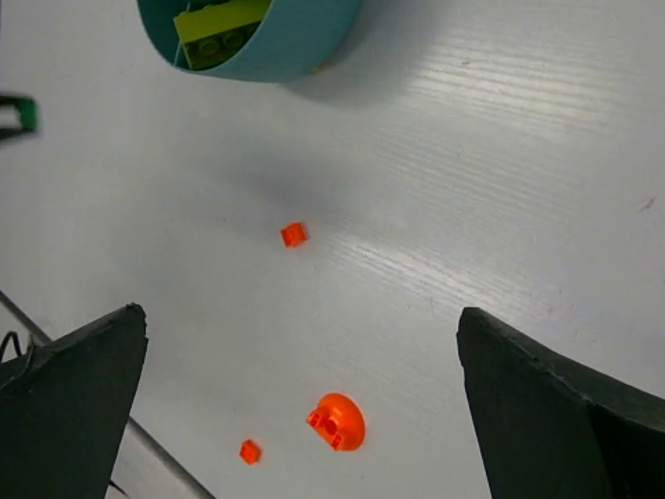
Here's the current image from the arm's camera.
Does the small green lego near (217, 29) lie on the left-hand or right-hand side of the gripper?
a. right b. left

b

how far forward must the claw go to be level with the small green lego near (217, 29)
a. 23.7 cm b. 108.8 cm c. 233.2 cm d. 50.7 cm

a

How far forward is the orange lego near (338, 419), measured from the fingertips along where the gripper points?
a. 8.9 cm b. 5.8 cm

a

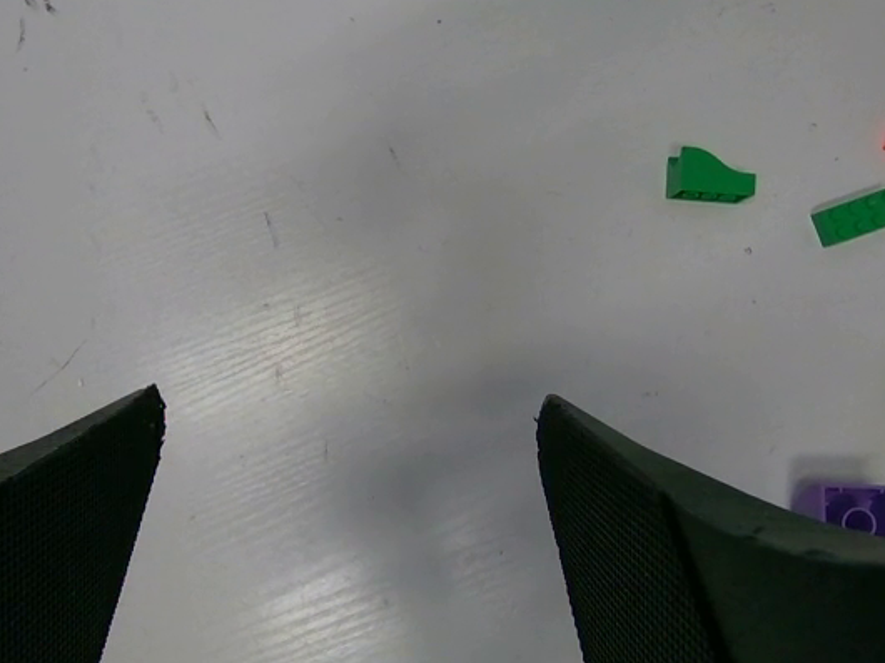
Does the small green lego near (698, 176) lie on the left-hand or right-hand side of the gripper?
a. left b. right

b

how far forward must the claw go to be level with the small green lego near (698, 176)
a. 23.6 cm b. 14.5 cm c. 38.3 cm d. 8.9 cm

b

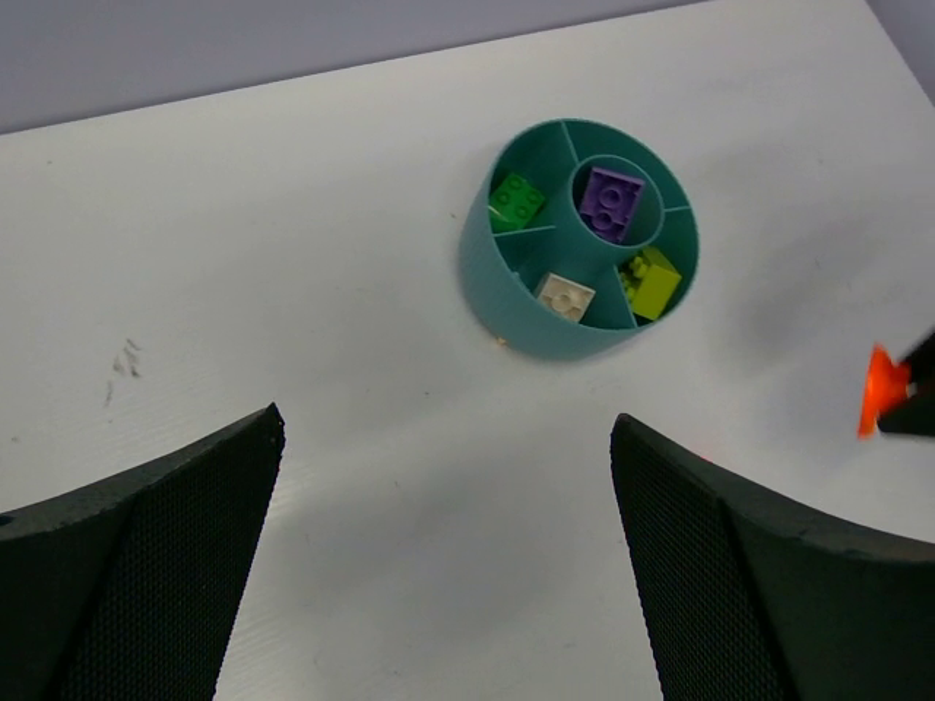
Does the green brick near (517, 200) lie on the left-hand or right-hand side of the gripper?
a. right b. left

a

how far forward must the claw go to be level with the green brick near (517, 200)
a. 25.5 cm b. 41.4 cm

a

